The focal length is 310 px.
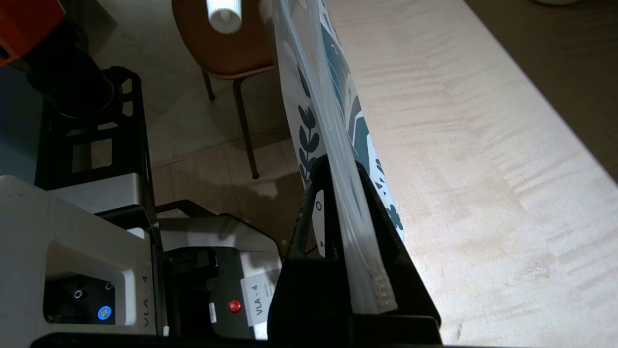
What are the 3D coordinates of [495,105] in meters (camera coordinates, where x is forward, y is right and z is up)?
(0.280, 0.167, 0.061)

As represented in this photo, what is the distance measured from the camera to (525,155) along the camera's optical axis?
257 mm

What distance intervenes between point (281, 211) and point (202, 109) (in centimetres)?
57.1

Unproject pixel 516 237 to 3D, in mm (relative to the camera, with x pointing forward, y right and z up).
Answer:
(227, 152, -48)

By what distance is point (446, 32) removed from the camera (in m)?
0.322

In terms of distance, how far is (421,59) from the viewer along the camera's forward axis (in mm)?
305

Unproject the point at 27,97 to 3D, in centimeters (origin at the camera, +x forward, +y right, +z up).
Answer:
(91.9, -85.1, 22.4)

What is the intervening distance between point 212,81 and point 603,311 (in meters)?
1.398

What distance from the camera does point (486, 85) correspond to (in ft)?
0.951

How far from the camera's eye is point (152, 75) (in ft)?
4.558

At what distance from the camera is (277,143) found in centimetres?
119.5

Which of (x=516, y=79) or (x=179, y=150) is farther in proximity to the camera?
(x=179, y=150)

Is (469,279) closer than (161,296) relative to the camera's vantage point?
Yes

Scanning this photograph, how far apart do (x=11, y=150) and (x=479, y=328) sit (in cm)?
117.9

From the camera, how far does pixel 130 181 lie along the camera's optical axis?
0.452 m

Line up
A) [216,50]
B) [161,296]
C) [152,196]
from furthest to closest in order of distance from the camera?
[216,50]
[152,196]
[161,296]

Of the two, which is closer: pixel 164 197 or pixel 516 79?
pixel 516 79

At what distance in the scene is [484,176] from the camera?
249 mm

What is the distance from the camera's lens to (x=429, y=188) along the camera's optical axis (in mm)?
245

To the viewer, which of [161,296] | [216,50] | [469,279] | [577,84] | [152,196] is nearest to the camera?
[469,279]

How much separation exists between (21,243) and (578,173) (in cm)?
42.2

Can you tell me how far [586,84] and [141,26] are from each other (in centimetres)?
178.7

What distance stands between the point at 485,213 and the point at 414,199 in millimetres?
54
